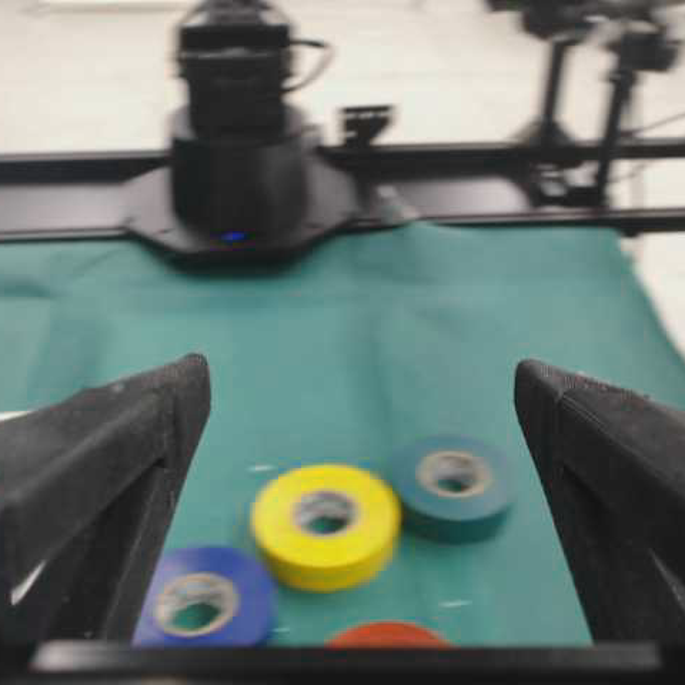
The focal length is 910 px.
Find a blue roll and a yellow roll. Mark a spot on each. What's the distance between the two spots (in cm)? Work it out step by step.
Blue roll: at (453, 481), depth ≈ 52.9 cm
Yellow roll: at (323, 521), depth ≈ 50.8 cm
Offset across the image ≈ 7.7 cm
Depth offset = 52.9 - 50.8 = 2.1 cm
Distance = √(offset across the image² + depth offset²) = √(7.7² + 2.1²) = 8.0 cm
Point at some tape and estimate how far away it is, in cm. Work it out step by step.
Location: (418, 634)
Opposite edges: (338, 634), (435, 634)
Apparent size = 435 - 338 = 97 px
Actual size ≈ 4.5 cm
Depth = focal length × actual size / apparent size = 910 × 4.5 / 97 = 42.2 cm
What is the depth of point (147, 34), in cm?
359.1
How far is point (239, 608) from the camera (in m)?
0.433
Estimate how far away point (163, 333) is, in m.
0.672
